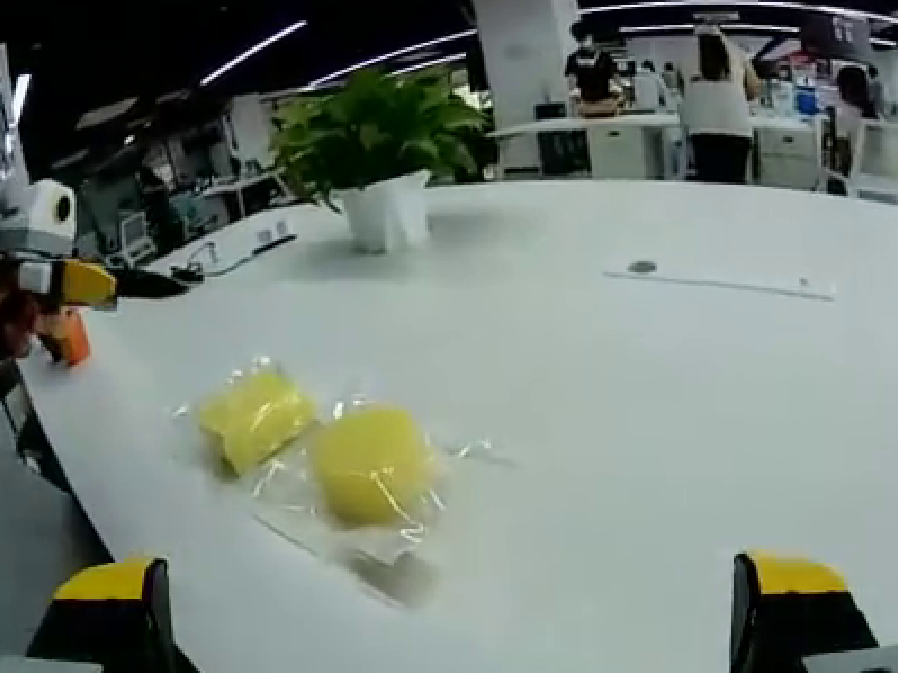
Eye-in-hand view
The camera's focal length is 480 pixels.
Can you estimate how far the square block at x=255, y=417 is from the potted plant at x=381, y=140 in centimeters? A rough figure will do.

50cm

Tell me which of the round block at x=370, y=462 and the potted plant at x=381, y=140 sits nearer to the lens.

the round block

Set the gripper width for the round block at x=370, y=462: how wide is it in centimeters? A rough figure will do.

8cm

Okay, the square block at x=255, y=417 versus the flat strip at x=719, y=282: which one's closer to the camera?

the square block

